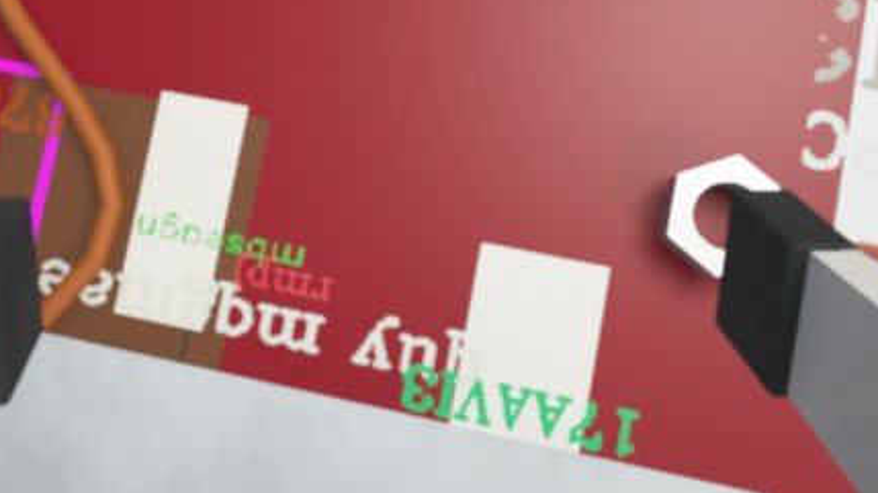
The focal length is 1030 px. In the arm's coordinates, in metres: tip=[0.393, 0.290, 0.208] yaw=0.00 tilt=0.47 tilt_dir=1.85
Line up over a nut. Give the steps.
Nut: pixel (680, 203)
Going straight down, the gripper lands at: (413, 262)
Offset right in the image ≈ 0.065 m
Offset up in the image ≈ 0.013 m
Image right, in the arm's axes = (cos(yaw), sin(yaw)) = (cos(0.00), sin(0.00)) = (1.000, 0.000)
Image up, in the arm's axes = (-sin(yaw), cos(yaw)) = (0.000, 1.000)
Move = offset right × image right + offset up × image up = 0.065 × (1.000, 0.000) + 0.013 × (0.000, 1.000) = (0.065, 0.013) m
Goal = tip + move = (0.393, 0.290) + (0.065, 0.013) = (0.458, 0.303) m
Distance to move = √(0.065² + 0.013²) = 0.066 m
Lined up before the move (within 0.02 m)? 0.066 ≥ 0.02, so no
